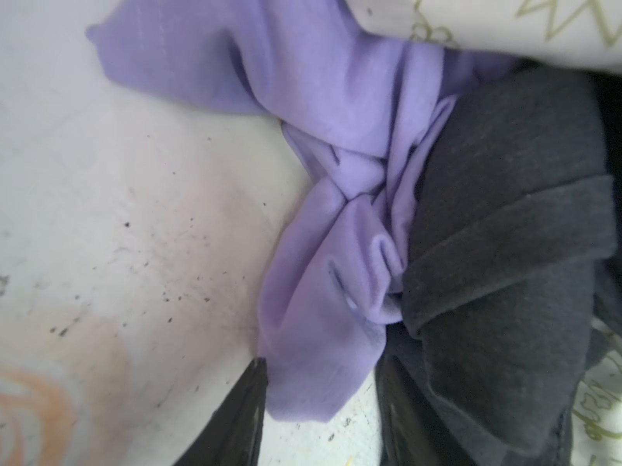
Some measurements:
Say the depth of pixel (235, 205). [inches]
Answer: Around 4.2 inches.
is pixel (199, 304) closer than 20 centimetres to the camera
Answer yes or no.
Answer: yes
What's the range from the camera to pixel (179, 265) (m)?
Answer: About 0.096 metres.
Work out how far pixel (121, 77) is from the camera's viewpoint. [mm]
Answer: Estimated at 84 millimetres.
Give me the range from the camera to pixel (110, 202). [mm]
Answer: Approximately 85 millimetres.
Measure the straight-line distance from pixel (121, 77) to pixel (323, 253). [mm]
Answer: My estimate is 85 millimetres.
